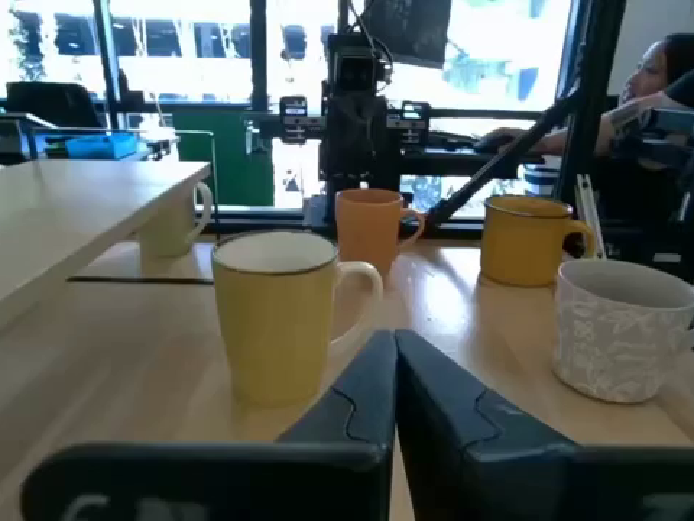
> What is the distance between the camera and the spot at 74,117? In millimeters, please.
about 3026 mm
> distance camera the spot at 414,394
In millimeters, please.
about 81 mm
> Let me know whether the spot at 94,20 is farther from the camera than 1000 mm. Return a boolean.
true
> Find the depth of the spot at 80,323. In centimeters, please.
about 48.0 cm
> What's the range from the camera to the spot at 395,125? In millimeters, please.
about 585 mm
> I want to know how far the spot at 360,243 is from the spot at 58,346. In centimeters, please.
about 35.3 cm
